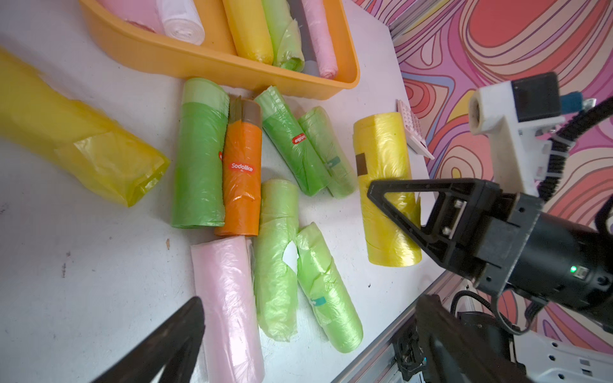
**From the wrist cam's point of view, where is the yellow roll located at (380, 141) relative to the gripper's aim, horizontally and vertically (m)? Return JSON. Use signs: + is right and down.**
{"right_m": 0.065, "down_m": -0.036}

**Is the pale green roll located at (320, 280) left or right of the gripper, and by how much (m)? Return JSON. Count right as positive.**
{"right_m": 0.016}

**Robot self-check: advance 0.045 m in gripper direction; still short of the pink roll located at (220, 258)? Return JSON.**
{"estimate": true}

**The pink roll located at (220, 258) sits on which side of the fingers, left or right? Return JSON.**
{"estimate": "left"}

